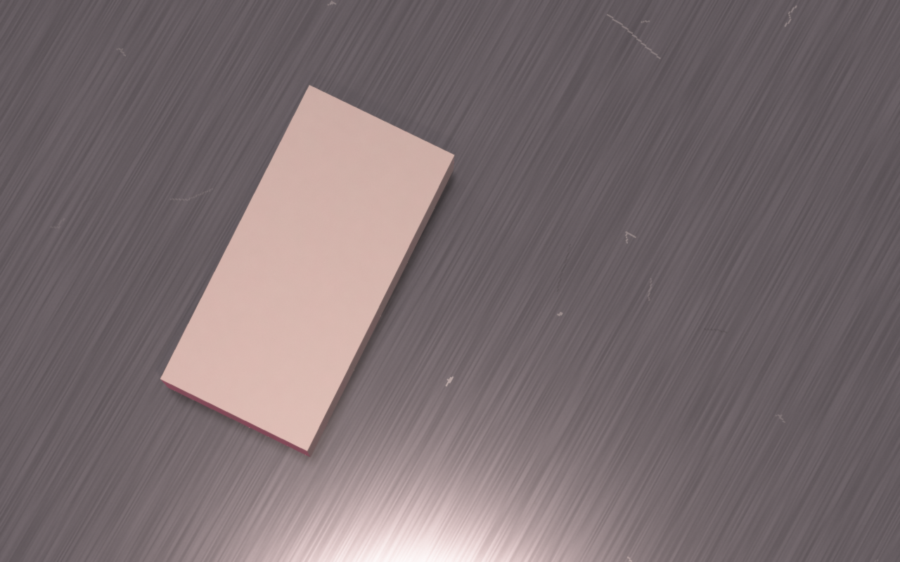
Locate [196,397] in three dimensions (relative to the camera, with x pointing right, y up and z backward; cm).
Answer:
(-7.8, -3.6, -84.7)

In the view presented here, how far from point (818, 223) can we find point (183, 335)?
0.205 metres

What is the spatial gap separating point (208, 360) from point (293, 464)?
4.7 centimetres

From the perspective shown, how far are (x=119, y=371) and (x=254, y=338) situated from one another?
0.052 meters

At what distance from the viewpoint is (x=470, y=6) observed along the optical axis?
34.97 inches

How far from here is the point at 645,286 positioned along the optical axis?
2.874 feet

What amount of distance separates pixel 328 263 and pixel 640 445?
0.114 metres

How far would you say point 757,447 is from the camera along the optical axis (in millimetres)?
869

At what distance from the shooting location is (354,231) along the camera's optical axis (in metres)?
0.852

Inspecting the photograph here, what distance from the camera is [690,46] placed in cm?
88.7

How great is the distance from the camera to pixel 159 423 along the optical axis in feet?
2.849

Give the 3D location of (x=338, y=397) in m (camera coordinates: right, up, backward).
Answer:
(-0.035, -0.036, -0.862)

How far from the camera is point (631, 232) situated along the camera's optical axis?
87.8 centimetres

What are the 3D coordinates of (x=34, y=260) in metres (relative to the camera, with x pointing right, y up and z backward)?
(-0.132, 0.007, -0.875)

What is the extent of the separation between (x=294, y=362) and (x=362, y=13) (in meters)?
0.120

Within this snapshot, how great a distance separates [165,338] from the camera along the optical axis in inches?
34.34

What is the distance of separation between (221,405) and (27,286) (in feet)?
0.260

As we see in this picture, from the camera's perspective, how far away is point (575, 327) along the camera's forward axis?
87.4 cm
